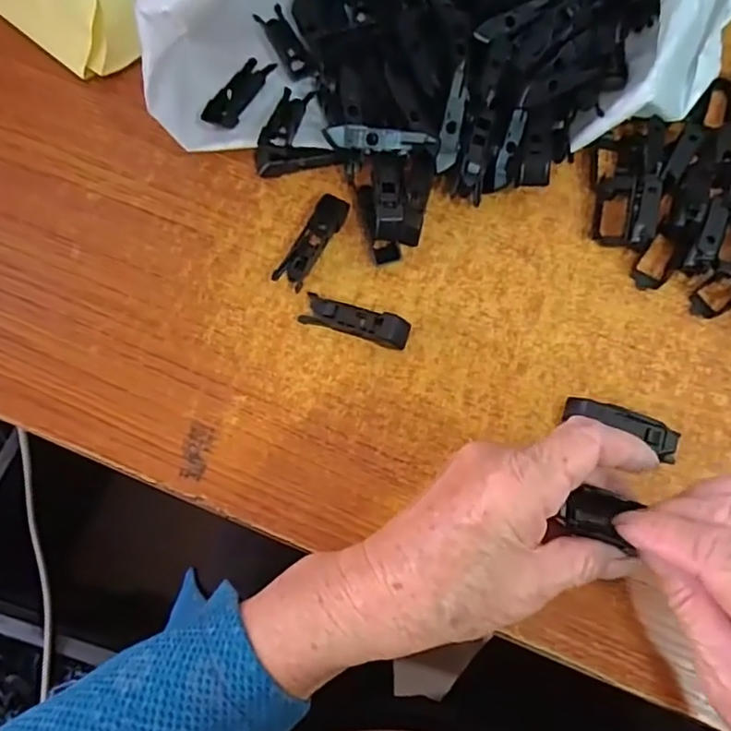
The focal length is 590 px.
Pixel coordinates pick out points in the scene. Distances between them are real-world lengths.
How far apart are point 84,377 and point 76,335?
0.029 m

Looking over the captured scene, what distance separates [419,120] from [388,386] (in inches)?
6.52

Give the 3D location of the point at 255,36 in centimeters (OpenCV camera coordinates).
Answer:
(-7.8, -23.2, 41.5)

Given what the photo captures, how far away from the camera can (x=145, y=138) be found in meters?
0.404

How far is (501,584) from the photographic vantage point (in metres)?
0.230

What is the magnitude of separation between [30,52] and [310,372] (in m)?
0.307

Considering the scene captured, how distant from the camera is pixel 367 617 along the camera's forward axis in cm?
22.9

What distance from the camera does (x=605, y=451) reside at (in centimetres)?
23.8

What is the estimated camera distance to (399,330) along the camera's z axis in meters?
0.362

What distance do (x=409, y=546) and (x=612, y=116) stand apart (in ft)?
0.991

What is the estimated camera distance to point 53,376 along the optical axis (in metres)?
0.360

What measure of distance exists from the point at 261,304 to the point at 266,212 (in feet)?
0.210

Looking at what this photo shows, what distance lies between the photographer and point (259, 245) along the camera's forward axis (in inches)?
15.09

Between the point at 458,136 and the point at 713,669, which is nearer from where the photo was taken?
the point at 713,669

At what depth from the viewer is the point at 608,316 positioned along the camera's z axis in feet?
1.230

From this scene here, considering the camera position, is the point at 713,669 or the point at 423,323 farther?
the point at 423,323

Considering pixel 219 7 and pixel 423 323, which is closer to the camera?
pixel 423 323

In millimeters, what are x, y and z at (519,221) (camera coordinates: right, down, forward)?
(103, -96, 393)

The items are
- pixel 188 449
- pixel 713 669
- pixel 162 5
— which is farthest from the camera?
pixel 188 449

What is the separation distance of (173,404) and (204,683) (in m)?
0.170

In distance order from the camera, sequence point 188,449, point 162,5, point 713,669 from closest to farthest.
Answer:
point 713,669
point 162,5
point 188,449

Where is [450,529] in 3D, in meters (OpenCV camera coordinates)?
(0.033, 0.064, 0.231)

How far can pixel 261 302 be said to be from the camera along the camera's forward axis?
0.375 metres
